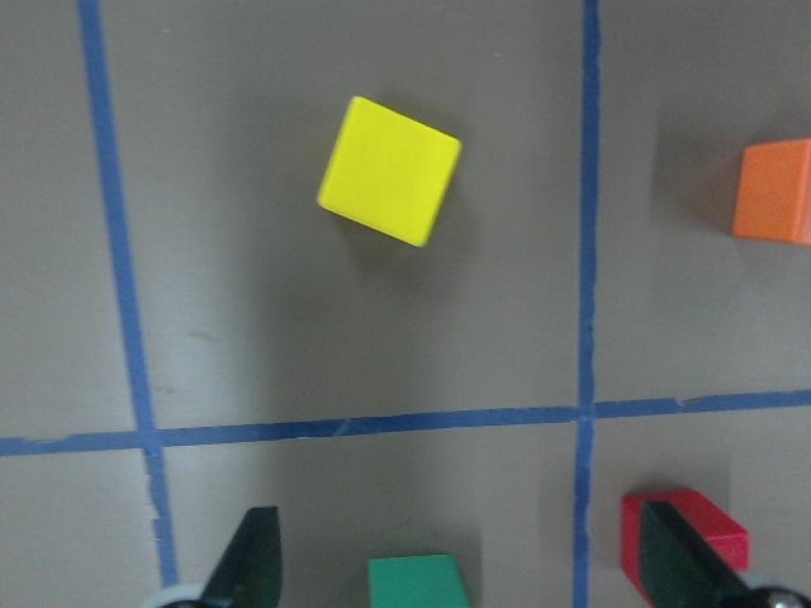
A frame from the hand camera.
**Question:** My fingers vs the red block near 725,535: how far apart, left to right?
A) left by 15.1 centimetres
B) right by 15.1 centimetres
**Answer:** B

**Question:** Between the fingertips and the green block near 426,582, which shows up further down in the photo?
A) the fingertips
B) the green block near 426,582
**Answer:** B

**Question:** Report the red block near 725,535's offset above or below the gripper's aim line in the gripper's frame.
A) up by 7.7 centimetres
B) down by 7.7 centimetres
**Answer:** B

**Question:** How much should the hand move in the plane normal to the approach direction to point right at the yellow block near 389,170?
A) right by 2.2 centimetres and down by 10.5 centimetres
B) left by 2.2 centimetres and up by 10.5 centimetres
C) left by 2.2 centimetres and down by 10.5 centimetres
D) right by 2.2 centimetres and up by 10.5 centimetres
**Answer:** B

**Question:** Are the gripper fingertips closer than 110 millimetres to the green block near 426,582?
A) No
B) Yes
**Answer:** A

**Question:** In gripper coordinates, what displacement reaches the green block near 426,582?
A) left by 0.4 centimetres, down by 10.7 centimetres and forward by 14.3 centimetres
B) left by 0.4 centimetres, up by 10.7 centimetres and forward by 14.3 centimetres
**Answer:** A

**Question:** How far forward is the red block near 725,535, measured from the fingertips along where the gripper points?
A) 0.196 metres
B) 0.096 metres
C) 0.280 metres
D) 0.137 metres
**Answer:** D

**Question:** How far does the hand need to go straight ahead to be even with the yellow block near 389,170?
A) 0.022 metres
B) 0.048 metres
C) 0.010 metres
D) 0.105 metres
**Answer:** D

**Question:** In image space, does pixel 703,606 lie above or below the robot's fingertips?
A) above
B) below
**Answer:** B

